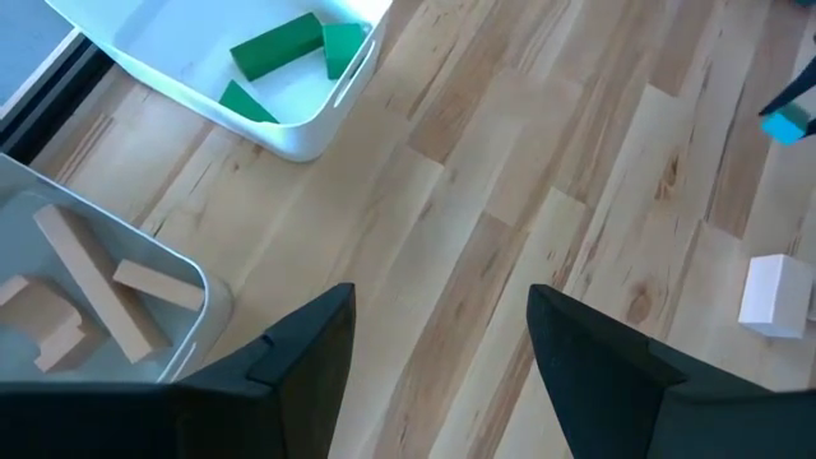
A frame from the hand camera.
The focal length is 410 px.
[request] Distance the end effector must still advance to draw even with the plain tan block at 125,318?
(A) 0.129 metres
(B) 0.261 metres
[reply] A
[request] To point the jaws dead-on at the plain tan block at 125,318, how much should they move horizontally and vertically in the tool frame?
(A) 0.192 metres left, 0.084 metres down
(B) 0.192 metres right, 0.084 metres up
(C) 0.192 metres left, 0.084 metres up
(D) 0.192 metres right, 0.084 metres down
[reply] A
